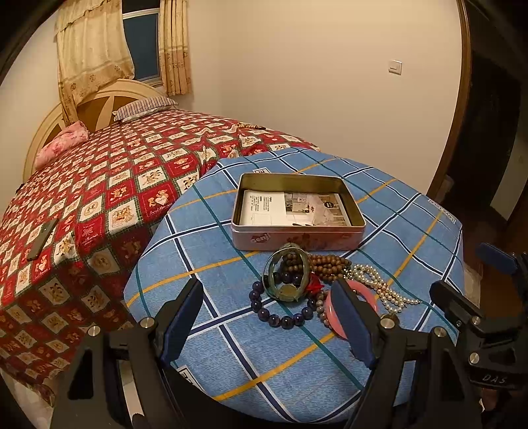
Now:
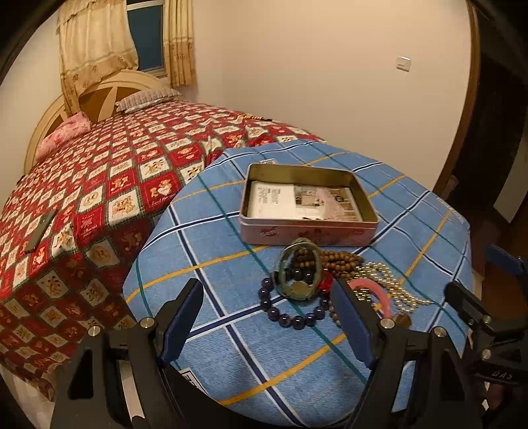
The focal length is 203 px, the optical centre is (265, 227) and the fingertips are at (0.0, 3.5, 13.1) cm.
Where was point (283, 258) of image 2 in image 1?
[272, 262]
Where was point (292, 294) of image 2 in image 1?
[281, 296]
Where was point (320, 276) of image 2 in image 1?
[307, 278]
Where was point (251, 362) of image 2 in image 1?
[243, 359]
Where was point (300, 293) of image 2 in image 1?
[289, 295]
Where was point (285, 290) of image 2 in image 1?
[275, 293]
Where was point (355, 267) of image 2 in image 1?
[342, 269]
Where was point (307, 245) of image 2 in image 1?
[295, 249]
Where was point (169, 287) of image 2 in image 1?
[167, 291]
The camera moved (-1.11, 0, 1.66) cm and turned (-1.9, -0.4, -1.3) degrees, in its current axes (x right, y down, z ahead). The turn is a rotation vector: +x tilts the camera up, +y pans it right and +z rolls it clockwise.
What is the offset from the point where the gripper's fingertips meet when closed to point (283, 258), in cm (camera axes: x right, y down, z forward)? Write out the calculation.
Same point in image 1: (272, 262)
Lens distortion: small
Corrected for the turn = (272, 262) rotated by (1.9, 0.4, 1.3) degrees = (273, 255)
Disparity in x = 273 - 283 = -10 px
Pixels from centre = 273 - 265 = 8 px
Depth = (focal length × move right - pixels from centre × move ahead) / disparity = (203 × (-1.11) - 8 × 1.66) / (-10) = (-225.33 - 13.28) / (-10) = -238.61 / (-10) = 23.9 cm
Right of the camera = (x - centre x) × depth / focal length = (283 - 265) × 23.9 / 203 = 2.1 cm
Down from the camera = (y - centre y) × depth / focal length = (258 - 227) × 23.9 / 203 = 3.6 cm
From the fingertips = (right, down, depth) - fingertips = (2.1, 3.6, 23.9) - (0.0, 3.5, 13.1) = (2.1, 0.1, 10.8) cm
Between the fingers? no
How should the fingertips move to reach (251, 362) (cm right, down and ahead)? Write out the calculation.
Same point in image 1: (243, 359)
Lens distortion: large, but it mostly cancels out here
Corrected for the turn = (243, 359) rotated by (1.9, 0.4, 1.3) degrees = (242, 349)
Disparity in y = 349 - 362 = -13 px
Pixels from centre = 349 - 227 = 122 px
Depth = (focal length × move down - pixels from centre × move ahead) / disparity = (203 × 0 - 122 × 1.66) / (-13) = (0 - 202.52) / (-13) = -202.52 / (-13) = 15.6 cm
Right of the camera ≈ -1.3 cm
Down from the camera ≈ 12.4 cm
From the fingertips = (right, down, depth) - fingertips = (-1.3, 12.4, 15.6) - (0.0, 3.5, 13.1) = (-1.3, 8.9, 2.5) cm
Between the fingers? no
